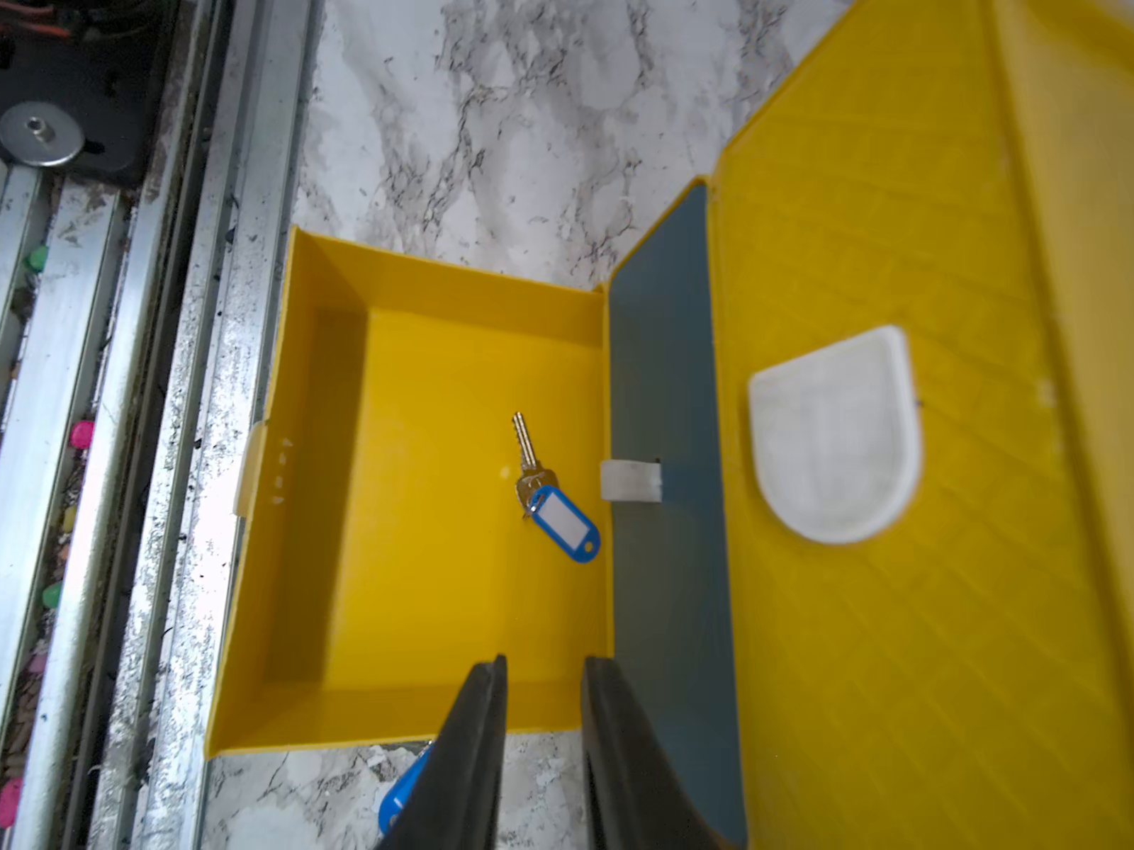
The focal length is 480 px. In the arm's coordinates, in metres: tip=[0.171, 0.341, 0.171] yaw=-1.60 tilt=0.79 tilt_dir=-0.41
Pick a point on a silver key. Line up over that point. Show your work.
Silver key: at (539, 476)
Going straight down, the gripper lands at: (421, 609)
Error right in the image ≈ 0.060 m
Error up in the image ≈ 0.066 m
Image right, in the arm's axes = (cos(yaw), sin(yaw)) = (cos(-1.60), sin(-1.60)) = (-0.029, -1.000)
Image up, in the arm's axes = (-sin(yaw), cos(yaw)) = (1.000, -0.029)
Move = error right * image right + error up * image up = 0.060 * (-0.029, -1.000) + 0.066 * (1.000, -0.029) = (0.064, -0.062) m
Goal = tip + move = (0.171, 0.341) + (0.064, -0.062) = (0.235, 0.279) m
Length of the move = sqrt(0.064^2 + (-0.062)^2) = 0.089 m
Already lined up (within 0.02 m)? 0.089 >= 0.02, so no
